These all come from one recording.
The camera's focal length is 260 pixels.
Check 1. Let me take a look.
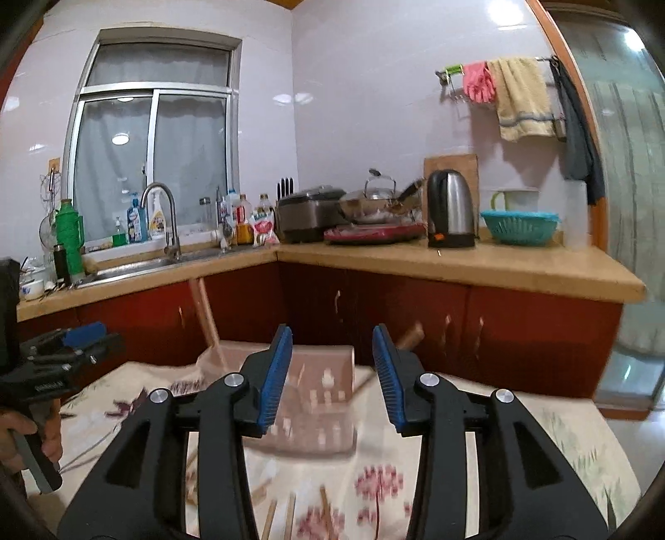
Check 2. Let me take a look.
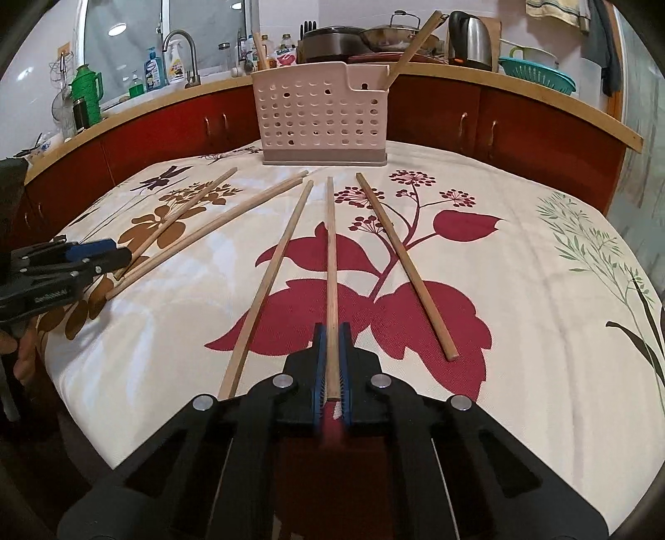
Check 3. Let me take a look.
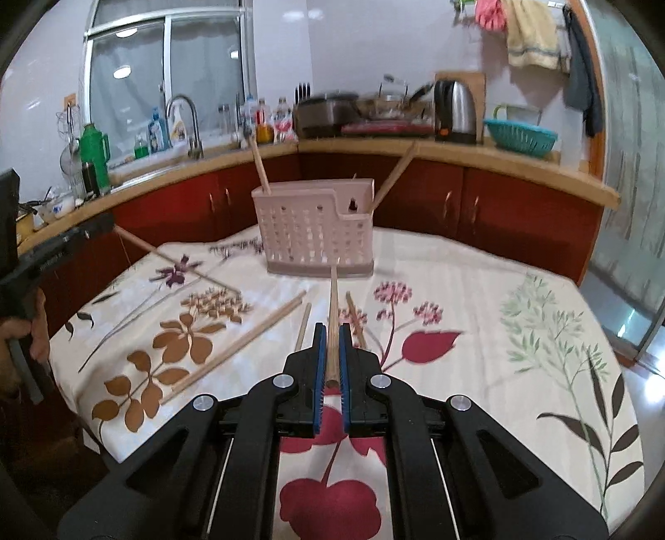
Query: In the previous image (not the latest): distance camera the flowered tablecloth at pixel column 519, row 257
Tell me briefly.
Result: Maybe 17.3 centimetres.
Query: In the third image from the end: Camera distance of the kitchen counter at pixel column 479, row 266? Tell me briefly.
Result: Looks like 45.9 centimetres.
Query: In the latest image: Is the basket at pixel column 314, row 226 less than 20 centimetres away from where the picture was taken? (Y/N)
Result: N
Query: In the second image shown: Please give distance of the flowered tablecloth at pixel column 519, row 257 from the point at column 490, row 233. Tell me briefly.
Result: I get 3.7 centimetres.
